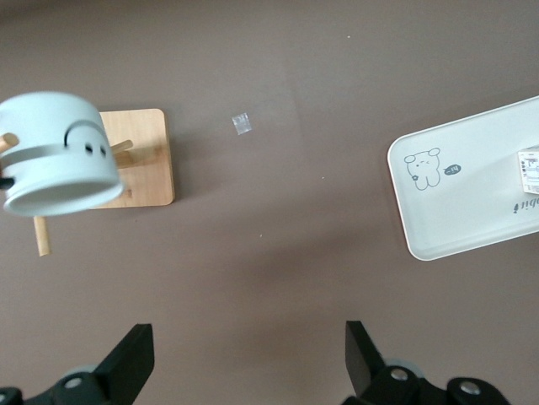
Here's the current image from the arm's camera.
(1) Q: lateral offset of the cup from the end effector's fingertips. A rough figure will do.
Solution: left: 16 cm
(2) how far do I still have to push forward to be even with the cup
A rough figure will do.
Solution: about 11 cm
